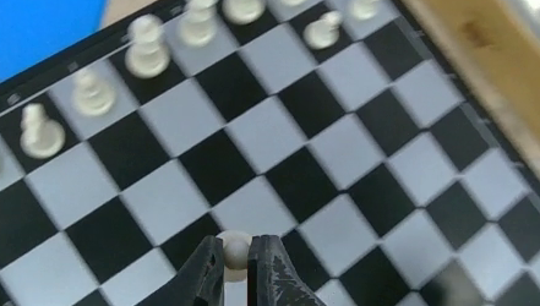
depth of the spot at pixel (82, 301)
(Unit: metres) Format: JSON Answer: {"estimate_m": 0.240}
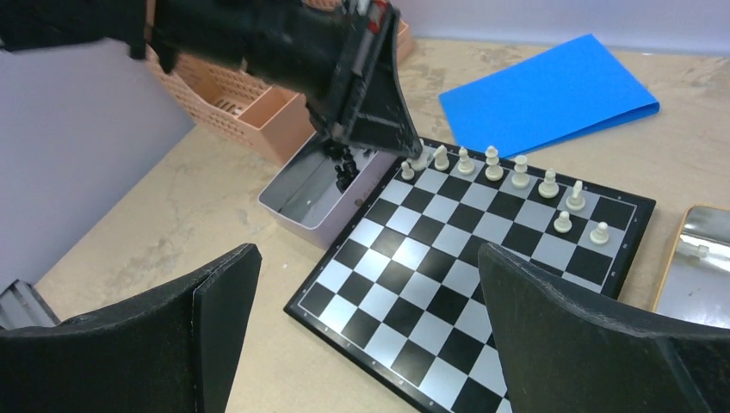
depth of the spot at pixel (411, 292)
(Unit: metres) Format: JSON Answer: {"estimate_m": 0.380}
